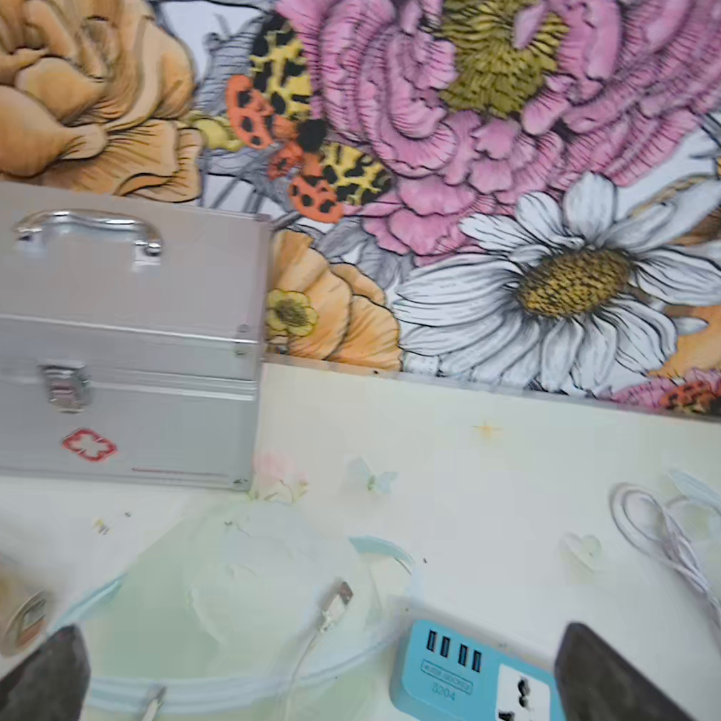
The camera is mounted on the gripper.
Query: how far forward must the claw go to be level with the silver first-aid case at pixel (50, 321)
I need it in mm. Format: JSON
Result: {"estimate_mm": 206}
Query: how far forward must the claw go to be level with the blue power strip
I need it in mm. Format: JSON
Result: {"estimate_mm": 136}
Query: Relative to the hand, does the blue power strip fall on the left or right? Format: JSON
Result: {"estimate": "right"}
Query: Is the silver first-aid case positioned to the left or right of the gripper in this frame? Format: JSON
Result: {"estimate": "left"}
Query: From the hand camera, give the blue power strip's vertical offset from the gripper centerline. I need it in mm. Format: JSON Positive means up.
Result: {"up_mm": -226}
